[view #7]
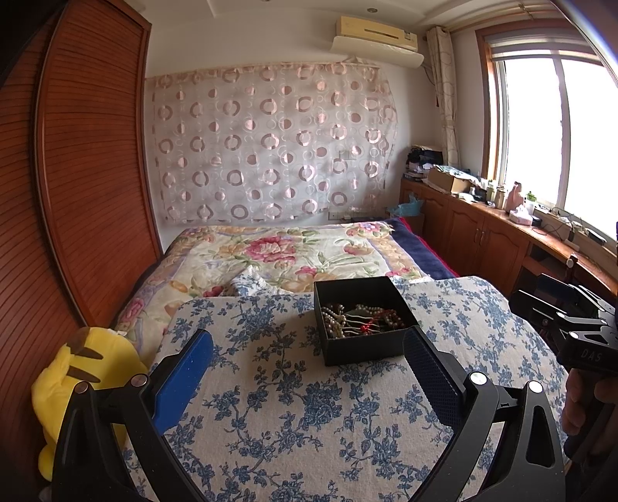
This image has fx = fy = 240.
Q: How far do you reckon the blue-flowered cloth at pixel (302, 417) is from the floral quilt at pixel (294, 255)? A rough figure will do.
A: About 1.0 m.
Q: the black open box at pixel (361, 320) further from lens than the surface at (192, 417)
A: Yes.
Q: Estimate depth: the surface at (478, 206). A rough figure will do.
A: About 1.3 m.
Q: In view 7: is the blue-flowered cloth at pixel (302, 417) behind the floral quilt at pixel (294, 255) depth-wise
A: No.
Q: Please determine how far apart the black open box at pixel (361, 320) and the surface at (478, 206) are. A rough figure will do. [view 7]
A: About 1.5 m.
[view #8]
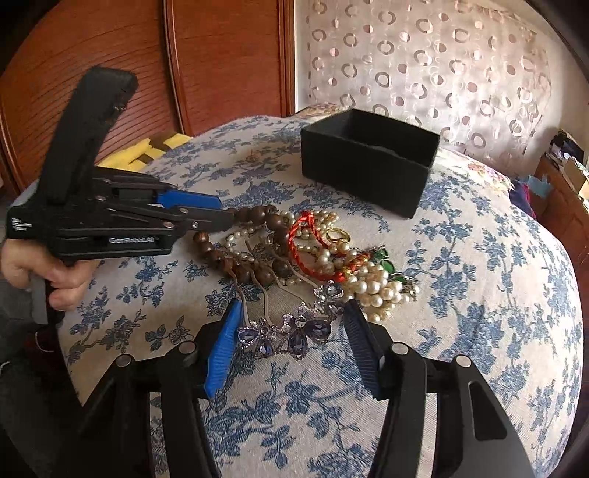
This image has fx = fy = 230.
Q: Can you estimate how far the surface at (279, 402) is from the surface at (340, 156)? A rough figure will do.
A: About 0.2 m.
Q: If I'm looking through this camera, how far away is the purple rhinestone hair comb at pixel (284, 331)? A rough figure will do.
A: About 0.1 m.
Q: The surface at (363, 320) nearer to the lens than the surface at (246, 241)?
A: Yes.
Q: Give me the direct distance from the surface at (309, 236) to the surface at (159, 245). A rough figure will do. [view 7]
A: About 0.9 m.
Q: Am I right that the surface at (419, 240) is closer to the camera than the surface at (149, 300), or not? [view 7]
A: No.
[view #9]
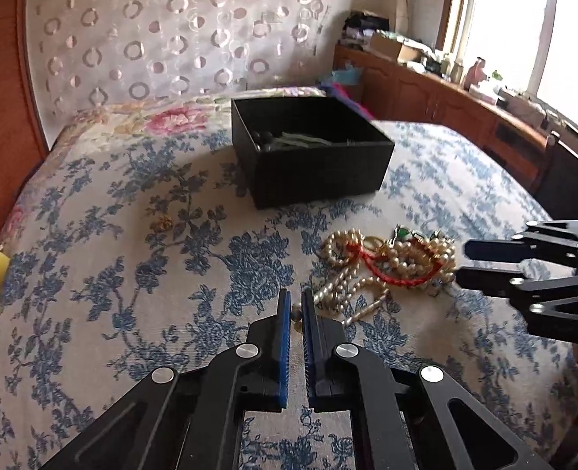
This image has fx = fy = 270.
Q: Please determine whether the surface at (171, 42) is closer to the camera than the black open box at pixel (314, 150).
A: No.
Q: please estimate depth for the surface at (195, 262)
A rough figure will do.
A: About 0.2 m.
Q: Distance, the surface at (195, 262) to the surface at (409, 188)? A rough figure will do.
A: About 0.2 m.
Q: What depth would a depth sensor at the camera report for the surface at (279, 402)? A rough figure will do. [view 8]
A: About 0.1 m.
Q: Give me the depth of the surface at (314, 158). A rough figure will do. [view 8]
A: About 0.2 m.
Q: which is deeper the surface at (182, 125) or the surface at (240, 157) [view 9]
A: The surface at (182, 125).
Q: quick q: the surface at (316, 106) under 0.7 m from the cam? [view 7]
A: No.
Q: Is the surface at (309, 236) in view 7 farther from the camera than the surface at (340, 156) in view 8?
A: Yes.
